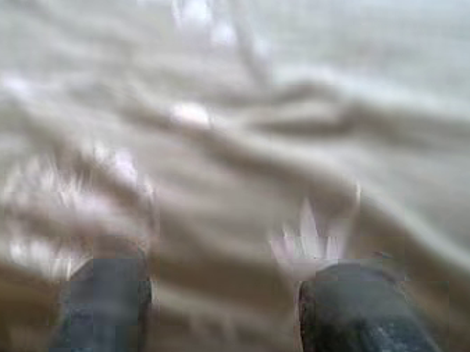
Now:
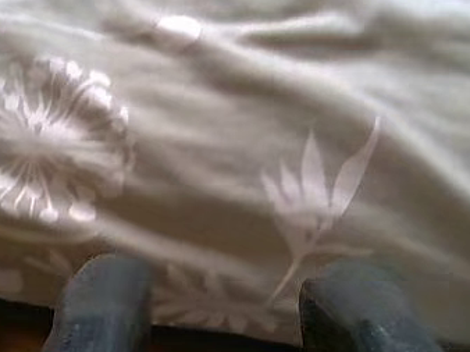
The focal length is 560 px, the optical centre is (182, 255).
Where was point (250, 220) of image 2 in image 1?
[259, 275]
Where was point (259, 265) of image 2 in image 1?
[266, 312]
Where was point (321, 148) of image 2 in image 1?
[315, 213]
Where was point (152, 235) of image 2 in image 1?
[174, 292]
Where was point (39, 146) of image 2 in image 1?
[74, 219]
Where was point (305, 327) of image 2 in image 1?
on the gripper
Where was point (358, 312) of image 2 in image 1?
on the gripper
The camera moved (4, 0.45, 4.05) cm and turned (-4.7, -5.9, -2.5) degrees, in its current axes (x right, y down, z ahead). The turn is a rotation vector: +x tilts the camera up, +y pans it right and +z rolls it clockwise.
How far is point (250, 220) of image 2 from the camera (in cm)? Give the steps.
Same point in image 1: (259, 275)
Lens distortion: small
Corrected for the turn = (259, 275) rotated by (4.7, 5.9, 2.5) degrees = (319, 234)
Disparity in x = 319 - 250 = 69 px
Pixels from centre = 319 - 182 = 137 px
Depth = (focal length * move right - pixels from centre * move ahead) / disparity = (560 * 4 - 137 * 4.05) / 69 = (2240 - 554.85) / 69 = 1685.15 / 69 = 24.4 cm
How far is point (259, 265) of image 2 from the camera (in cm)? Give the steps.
Same point in image 1: (266, 312)
Lens distortion: small
Corrected for the turn = (266, 312) rotated by (4.7, 5.9, 2.5) degrees = (324, 271)
Disparity in x = 324 - 259 = 65 px
Pixels from centre = 324 - 182 = 142 px
Depth = (focal length * move right - pixels from centre * move ahead) / disparity = (560 * 4 - 142 * 4.05) / 65 = (2240 - 575.1) / 65 = 1664.9 / 65 = 25.6 cm
